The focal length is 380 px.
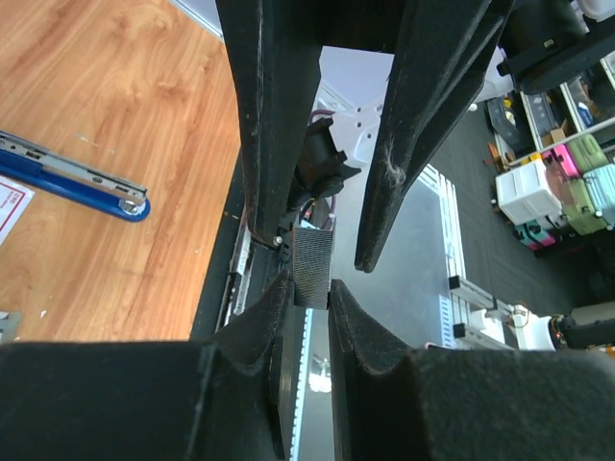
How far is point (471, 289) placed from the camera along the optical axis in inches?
32.86

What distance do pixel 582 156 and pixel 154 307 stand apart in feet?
14.381

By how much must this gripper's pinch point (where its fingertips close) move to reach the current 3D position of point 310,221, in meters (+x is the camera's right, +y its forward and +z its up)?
(-0.004, 0.458, 0.039)

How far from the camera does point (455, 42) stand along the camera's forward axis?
3.05 inches

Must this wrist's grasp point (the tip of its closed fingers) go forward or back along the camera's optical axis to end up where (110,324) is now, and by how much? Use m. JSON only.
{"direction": "forward", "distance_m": 0.214}

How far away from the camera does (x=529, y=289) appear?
347.2cm

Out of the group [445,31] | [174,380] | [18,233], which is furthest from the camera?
[18,233]

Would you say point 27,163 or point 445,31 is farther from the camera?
point 27,163

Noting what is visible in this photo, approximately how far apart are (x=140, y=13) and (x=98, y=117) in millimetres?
197

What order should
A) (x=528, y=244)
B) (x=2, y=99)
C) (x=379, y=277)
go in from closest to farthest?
(x=2, y=99), (x=379, y=277), (x=528, y=244)

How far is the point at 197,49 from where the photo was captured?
56.8cm

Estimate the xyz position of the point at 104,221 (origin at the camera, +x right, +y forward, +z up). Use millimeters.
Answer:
(-221, 393, 13)

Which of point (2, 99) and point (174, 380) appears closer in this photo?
point (174, 380)

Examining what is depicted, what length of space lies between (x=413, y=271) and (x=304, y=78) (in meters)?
0.678

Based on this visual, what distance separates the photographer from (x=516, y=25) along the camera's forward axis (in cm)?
35.0

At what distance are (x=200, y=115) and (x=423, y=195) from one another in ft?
1.836

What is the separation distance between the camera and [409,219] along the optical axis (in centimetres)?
80.8

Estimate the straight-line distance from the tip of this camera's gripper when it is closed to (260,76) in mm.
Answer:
82

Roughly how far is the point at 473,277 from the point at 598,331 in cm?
203.2

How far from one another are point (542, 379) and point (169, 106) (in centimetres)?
54.5

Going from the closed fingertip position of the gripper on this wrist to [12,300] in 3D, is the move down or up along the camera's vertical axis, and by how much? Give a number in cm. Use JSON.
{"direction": "down", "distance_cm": 3.9}

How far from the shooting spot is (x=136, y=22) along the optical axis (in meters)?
0.510

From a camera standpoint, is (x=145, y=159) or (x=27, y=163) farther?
(x=145, y=159)

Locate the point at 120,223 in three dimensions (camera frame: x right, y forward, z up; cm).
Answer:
(-20.9, 40.3, 1.1)

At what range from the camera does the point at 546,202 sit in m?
3.422

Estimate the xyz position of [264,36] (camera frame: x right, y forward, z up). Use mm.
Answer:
(-11, 88, 47)

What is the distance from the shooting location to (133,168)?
434 mm
